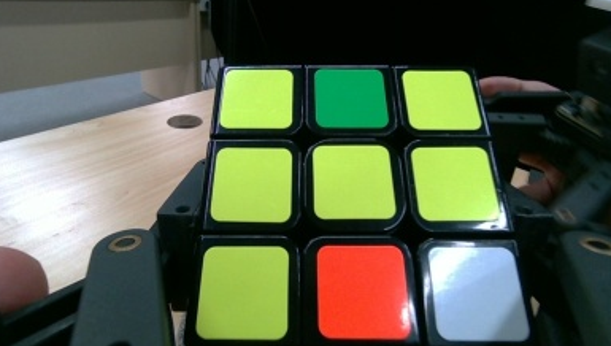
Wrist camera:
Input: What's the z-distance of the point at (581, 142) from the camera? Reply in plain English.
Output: Somewhere near 174 mm.
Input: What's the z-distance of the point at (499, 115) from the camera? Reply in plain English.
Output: Somewhere near 192 mm.
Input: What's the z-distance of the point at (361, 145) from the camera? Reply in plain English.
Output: Somewhere near 81 mm.
